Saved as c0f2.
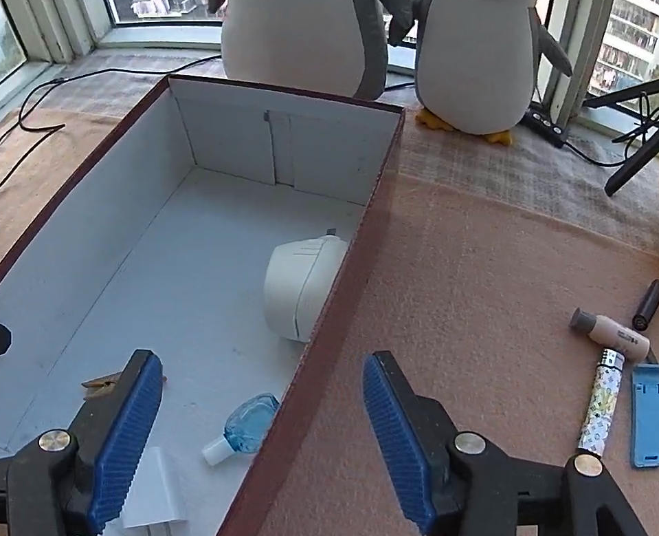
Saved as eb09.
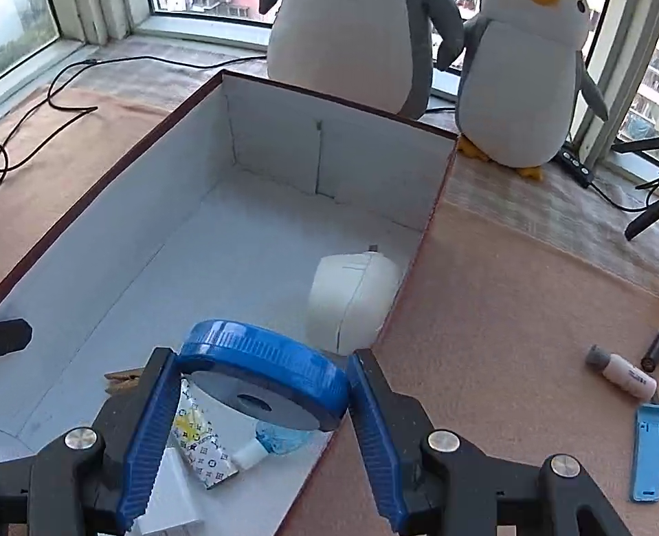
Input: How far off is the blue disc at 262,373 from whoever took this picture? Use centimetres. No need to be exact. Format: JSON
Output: {"result_cm": 10}
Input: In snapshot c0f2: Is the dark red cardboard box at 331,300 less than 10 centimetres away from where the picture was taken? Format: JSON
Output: {"result": false}
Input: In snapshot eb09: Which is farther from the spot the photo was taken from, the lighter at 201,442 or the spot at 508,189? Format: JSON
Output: {"result": "spot at 508,189"}
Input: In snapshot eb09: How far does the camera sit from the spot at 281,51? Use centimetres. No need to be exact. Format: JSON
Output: {"result_cm": 39}
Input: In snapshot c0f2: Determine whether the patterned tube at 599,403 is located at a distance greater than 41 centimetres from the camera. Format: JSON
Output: {"result": false}
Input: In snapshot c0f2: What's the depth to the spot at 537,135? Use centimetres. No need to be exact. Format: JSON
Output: {"result_cm": 41}
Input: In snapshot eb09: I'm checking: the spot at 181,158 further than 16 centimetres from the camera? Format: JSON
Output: {"result": true}
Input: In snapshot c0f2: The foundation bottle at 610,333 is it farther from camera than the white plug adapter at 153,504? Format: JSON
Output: {"result": true}
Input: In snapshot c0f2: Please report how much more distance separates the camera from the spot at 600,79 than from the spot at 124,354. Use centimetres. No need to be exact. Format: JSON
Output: {"result_cm": 13}
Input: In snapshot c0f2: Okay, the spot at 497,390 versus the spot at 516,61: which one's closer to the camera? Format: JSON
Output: {"result": "spot at 497,390"}
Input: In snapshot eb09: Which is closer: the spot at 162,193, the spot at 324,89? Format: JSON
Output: {"result": "spot at 162,193"}
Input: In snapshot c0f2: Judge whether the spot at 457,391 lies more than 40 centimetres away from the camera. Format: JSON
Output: {"result": false}
